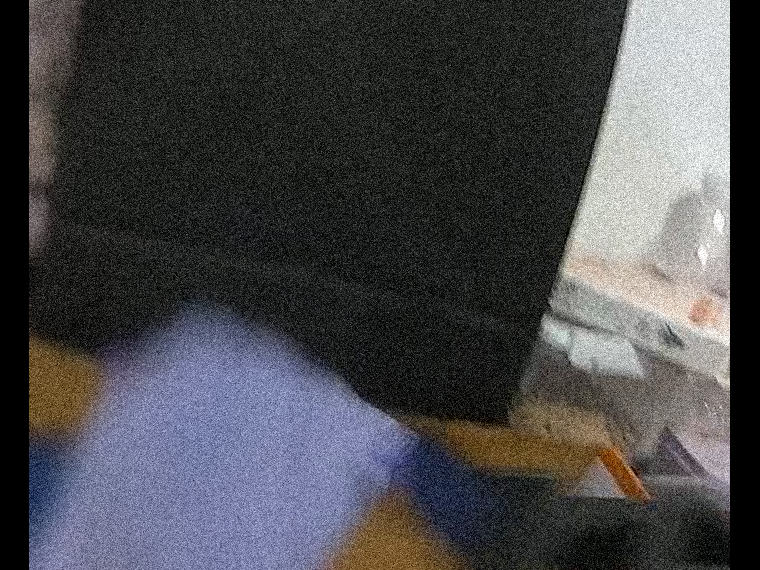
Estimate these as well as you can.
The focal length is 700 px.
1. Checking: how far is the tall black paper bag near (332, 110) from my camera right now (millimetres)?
312
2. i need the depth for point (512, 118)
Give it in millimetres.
318
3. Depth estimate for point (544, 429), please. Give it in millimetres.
388
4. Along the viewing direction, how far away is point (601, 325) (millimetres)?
372
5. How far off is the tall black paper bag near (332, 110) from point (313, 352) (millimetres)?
119
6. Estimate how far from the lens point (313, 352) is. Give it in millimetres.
345
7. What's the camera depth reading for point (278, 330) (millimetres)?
340
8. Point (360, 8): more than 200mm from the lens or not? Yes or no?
Yes.
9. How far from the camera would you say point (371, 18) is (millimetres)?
301
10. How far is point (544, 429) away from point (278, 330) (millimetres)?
164
